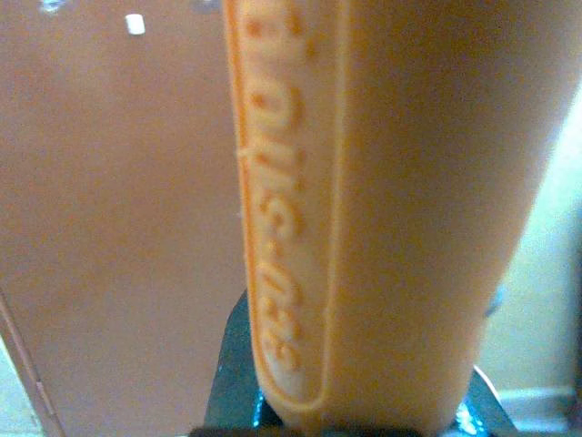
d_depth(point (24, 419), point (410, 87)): 33.1 inches
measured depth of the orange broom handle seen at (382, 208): 2.0 inches
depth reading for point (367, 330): 2.3 inches
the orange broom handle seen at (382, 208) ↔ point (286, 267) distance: 0.8 inches
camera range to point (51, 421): 35.7 inches
